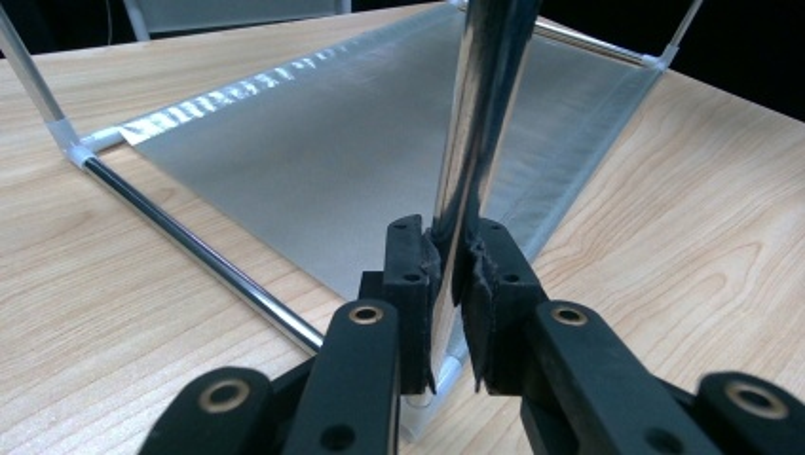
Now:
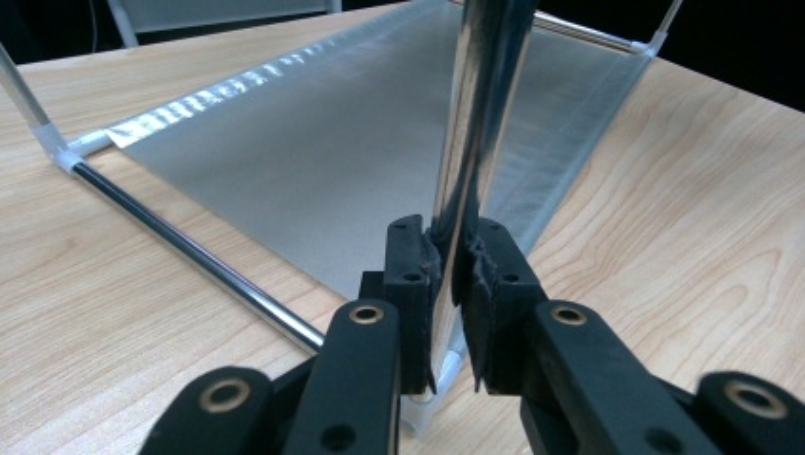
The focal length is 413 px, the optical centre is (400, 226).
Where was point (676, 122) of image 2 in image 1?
[670, 124]
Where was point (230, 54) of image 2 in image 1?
[242, 49]
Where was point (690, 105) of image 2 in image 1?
[684, 108]
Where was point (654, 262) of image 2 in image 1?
[638, 250]
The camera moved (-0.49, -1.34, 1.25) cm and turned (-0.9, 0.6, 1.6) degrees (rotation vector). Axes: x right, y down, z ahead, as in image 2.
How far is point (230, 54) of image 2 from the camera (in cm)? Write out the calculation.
In image 1: (242, 49)
Lens distortion: small
Corrected for the turn = (242, 49) rotated by (0.9, -0.6, -1.6) degrees = (231, 45)
Shift in y = 45 - 54 = -9 px, too small to triangulate
Depth by eye ≈ 37.5 cm
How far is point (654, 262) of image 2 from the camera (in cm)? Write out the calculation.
In image 1: (638, 250)
Lens distortion: small
Corrected for the turn = (638, 250) rotated by (0.9, -0.6, -1.6) degrees = (633, 237)
Shift in y = 237 - 262 = -25 px
Pixels from centre = 237 - 226 = 11 px
Depth = (focal length · move down - pixels from centre · move ahead) / shift = (413 · (-1.34) - 11 · 1.25) / (-25) = (-553.42 - 13.75) / (-25) = -567.17 / (-25) = 22.7 cm
